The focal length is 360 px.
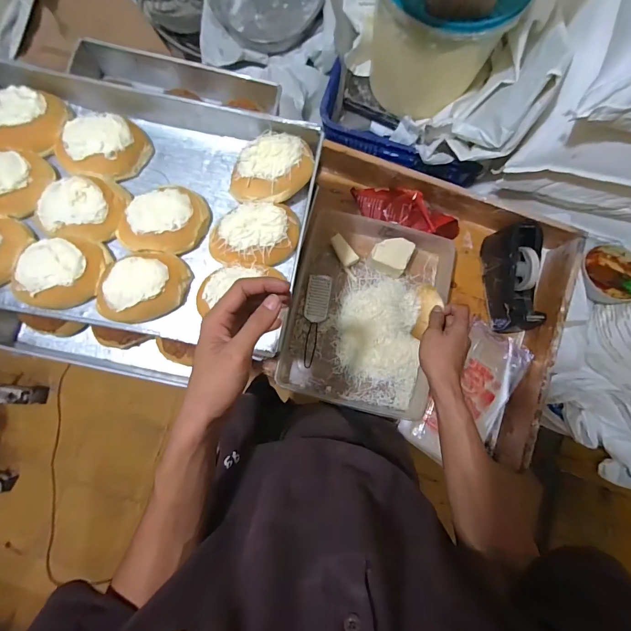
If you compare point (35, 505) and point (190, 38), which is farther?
point (35, 505)

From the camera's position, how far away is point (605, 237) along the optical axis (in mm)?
875

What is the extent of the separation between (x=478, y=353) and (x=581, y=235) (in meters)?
0.286

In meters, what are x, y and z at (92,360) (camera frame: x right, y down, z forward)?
(-0.353, 0.071, 0.564)

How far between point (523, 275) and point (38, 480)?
1842 millimetres

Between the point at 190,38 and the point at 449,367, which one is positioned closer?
the point at 449,367

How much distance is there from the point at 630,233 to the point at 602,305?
0.589ft

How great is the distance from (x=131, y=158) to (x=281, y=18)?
2.921 ft

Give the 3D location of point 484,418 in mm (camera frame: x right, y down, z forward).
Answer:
(333, 203, 701)

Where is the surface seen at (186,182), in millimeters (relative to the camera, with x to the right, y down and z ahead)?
(-204, -210, 562)

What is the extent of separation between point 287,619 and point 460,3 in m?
0.854

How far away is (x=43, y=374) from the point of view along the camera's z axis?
5.460 feet

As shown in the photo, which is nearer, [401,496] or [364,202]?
[401,496]

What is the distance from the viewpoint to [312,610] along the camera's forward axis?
240 mm

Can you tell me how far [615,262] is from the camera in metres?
0.873

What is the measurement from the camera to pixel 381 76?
2.738ft

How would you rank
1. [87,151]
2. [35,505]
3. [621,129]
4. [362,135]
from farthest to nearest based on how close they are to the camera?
[35,505]
[362,135]
[621,129]
[87,151]

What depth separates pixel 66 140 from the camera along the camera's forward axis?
1.666ft

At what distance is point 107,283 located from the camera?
1.598 ft

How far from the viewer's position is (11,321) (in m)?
0.546

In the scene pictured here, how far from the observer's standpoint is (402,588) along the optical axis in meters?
0.269

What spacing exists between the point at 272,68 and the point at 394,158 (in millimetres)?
397

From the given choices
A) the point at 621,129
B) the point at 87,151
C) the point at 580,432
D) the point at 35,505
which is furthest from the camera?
the point at 35,505
